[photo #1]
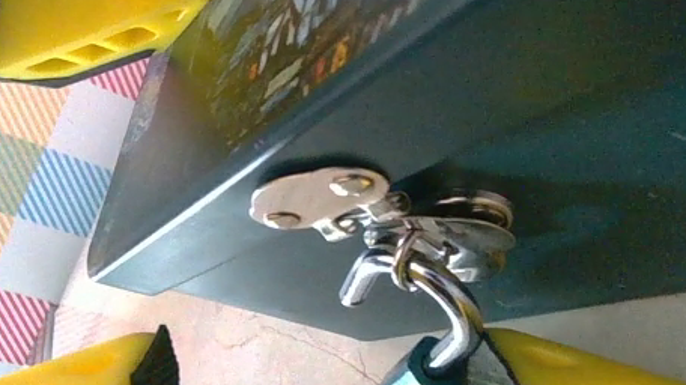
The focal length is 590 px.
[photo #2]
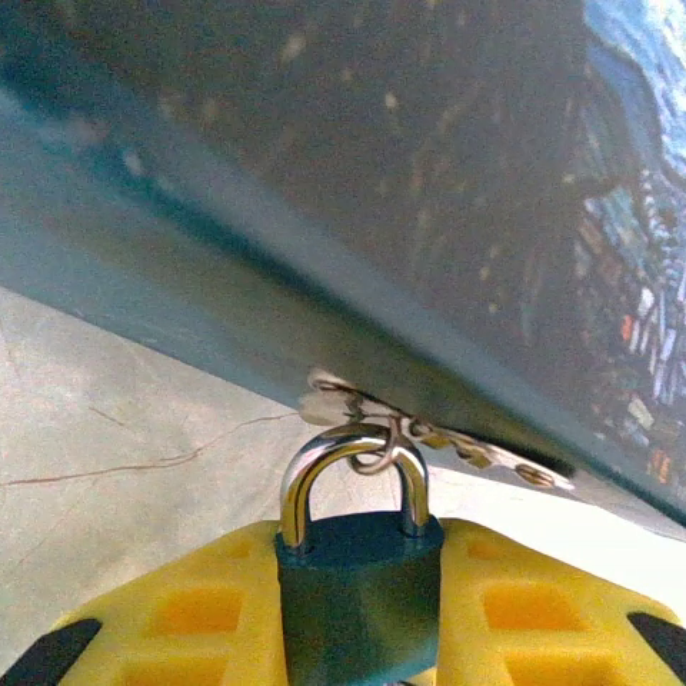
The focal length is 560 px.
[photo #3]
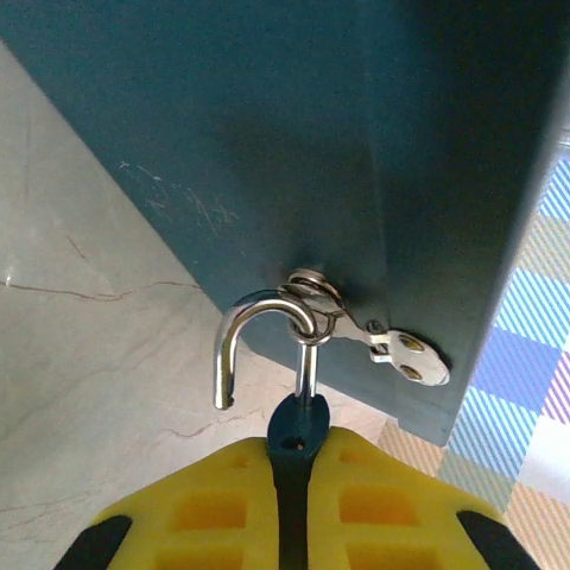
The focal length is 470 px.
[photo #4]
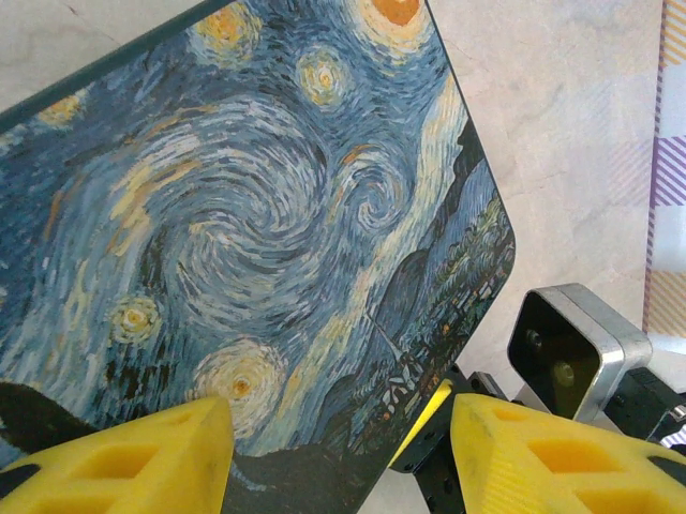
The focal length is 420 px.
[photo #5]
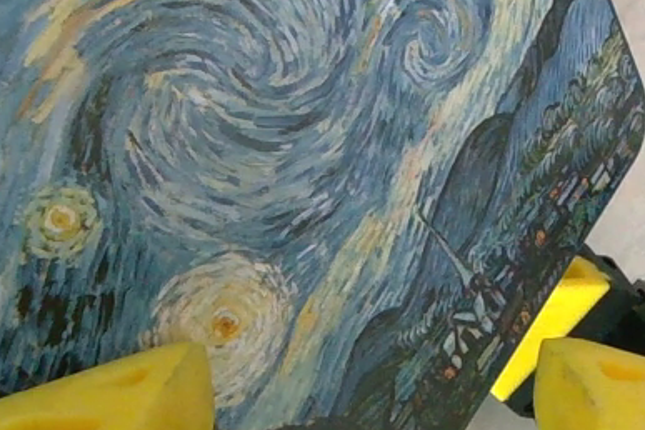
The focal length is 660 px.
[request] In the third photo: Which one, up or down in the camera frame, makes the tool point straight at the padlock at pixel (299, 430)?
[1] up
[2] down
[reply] 1
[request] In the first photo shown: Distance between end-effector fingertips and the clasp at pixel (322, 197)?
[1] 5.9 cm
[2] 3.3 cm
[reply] 2
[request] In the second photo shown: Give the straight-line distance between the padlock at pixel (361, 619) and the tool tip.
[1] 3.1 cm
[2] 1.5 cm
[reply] 2
